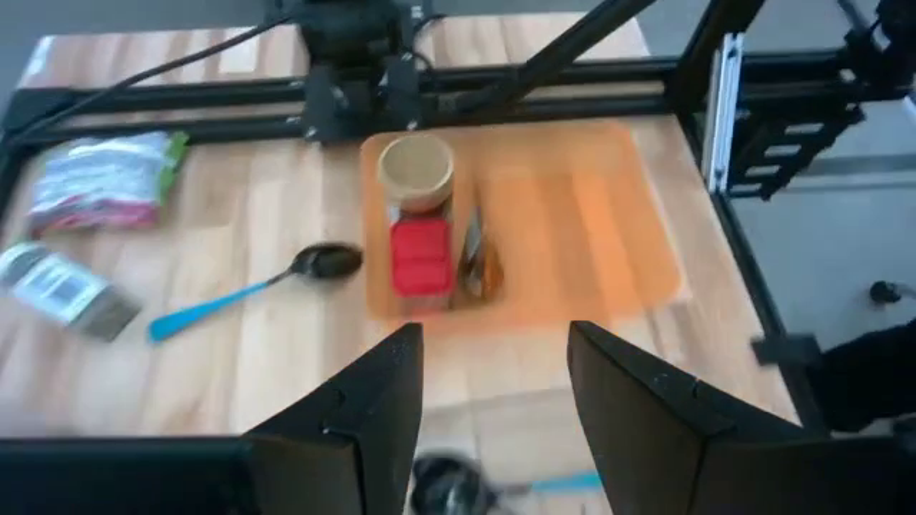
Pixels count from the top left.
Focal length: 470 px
- If the photo were flipped horizontally, which side would the orange board at pixel (x=601, y=215) be on, left or right?
= left
- If the gripper pushed the brown-lidded jar at pixel (x=415, y=170) sideways away from itself, which way would the brown-lidded jar at pixel (x=415, y=170) slide, left or right, from the camera's view?
= left
